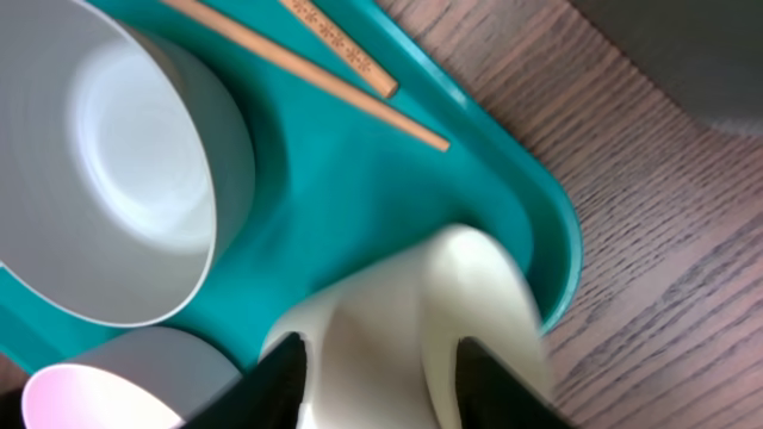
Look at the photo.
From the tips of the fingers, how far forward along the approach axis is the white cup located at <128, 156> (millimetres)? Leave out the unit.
99
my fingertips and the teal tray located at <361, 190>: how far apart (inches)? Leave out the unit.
3.1
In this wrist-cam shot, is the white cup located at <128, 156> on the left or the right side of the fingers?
left
